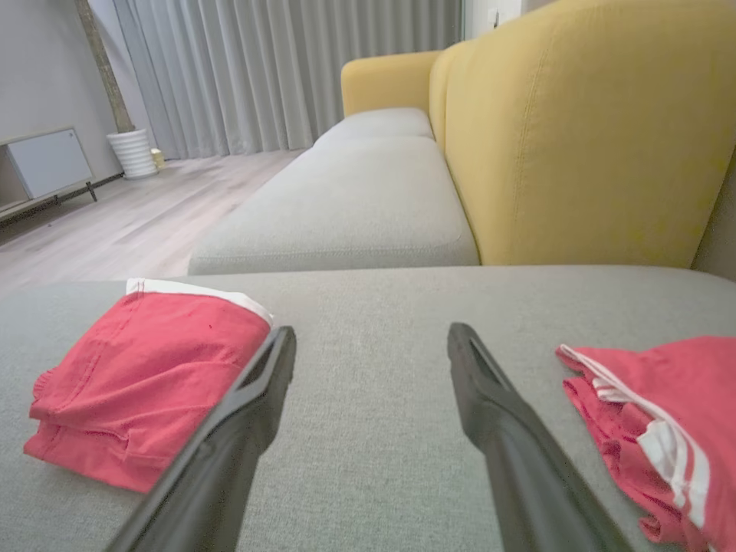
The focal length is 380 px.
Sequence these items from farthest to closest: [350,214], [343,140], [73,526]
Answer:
[343,140], [350,214], [73,526]

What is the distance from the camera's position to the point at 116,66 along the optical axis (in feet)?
11.195

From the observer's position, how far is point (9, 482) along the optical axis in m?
0.252

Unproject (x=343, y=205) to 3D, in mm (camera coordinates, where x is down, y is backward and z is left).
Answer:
(-143, -791, 52)

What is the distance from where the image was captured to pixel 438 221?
722 mm

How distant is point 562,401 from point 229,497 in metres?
0.273

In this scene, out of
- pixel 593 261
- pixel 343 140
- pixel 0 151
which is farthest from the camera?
pixel 0 151

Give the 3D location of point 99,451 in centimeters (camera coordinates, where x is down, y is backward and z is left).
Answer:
(12.0, -24.5, 18.5)

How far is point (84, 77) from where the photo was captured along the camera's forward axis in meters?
3.047

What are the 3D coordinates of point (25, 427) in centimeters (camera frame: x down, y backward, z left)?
(12.6, -29.5, 28.6)

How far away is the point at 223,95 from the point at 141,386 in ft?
13.444

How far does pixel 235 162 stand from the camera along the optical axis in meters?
3.605

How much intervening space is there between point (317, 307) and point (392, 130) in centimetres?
152.9

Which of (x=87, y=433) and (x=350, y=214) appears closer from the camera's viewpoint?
(x=87, y=433)

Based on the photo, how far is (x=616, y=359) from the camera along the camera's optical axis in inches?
11.16

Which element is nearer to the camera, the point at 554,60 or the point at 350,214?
the point at 554,60

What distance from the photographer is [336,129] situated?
82.00 inches

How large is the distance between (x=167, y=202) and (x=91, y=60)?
1.705 meters

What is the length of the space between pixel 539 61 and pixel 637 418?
0.463m

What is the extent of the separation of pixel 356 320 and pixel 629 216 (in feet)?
1.431

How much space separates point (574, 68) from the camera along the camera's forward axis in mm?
479

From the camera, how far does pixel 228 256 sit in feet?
2.323

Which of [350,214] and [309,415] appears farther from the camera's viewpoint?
[350,214]
